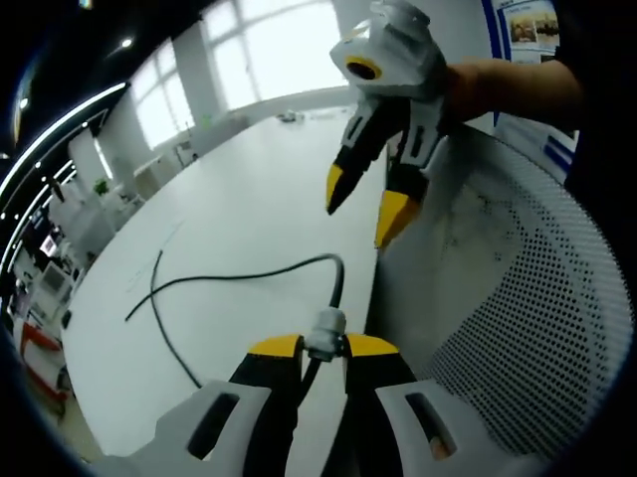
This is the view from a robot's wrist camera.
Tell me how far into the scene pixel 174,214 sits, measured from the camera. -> 62.3 cm
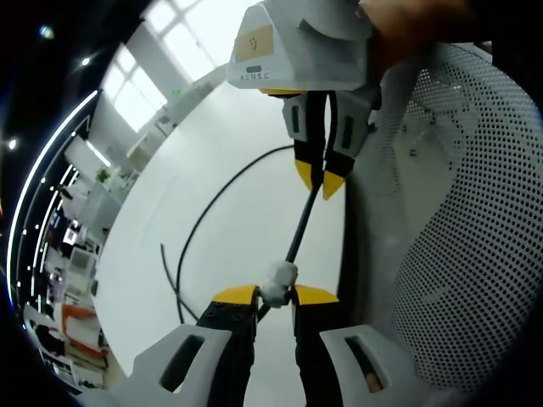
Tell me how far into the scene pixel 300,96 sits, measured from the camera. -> 12.5 cm
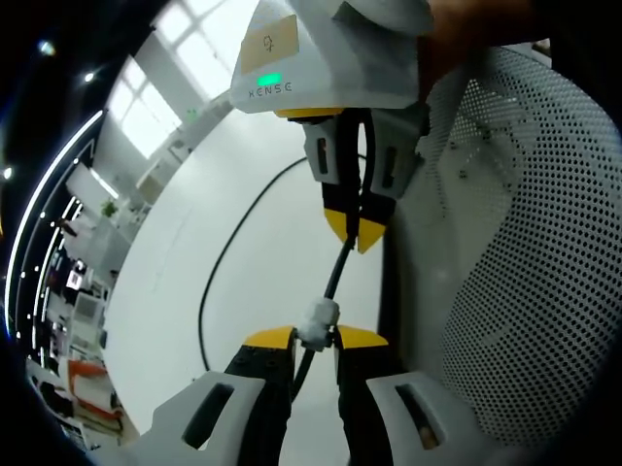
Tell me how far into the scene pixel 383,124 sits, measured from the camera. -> 9.3 cm
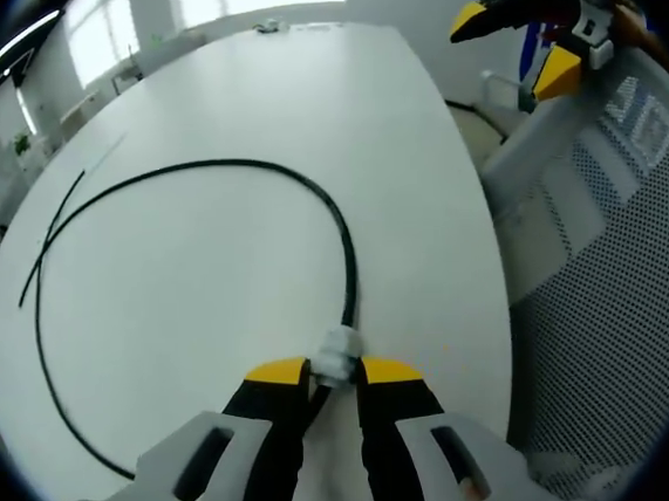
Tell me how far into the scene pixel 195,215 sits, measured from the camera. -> 19.3 cm
